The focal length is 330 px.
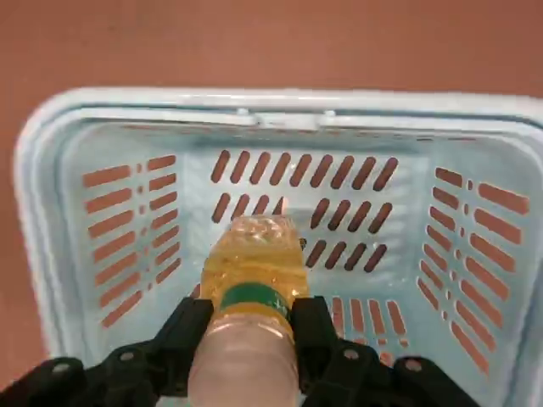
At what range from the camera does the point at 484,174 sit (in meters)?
0.231

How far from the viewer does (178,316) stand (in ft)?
0.404

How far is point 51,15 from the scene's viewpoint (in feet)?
1.124

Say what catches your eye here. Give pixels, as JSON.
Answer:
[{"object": "juice bottle", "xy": [252, 280]}]

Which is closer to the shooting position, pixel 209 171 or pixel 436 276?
pixel 436 276

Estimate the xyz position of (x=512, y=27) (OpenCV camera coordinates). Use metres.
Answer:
(0.214, -0.161, 0.292)

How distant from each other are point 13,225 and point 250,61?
0.366 meters

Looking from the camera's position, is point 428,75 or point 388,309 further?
point 388,309

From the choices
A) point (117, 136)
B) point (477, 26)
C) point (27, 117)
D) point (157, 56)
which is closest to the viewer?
point (117, 136)

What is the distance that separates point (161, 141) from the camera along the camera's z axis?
1.004ft

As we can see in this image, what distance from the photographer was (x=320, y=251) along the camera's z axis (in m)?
0.371

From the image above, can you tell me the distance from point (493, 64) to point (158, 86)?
330 mm

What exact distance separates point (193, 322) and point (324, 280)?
10.94 inches

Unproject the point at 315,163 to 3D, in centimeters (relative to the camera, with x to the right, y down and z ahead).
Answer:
(4.3, -4.6, 34.6)

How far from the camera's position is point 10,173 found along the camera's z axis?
39.9 centimetres

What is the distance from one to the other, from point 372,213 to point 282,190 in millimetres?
99

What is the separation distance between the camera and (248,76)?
1.094 ft

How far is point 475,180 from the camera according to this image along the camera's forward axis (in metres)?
0.243
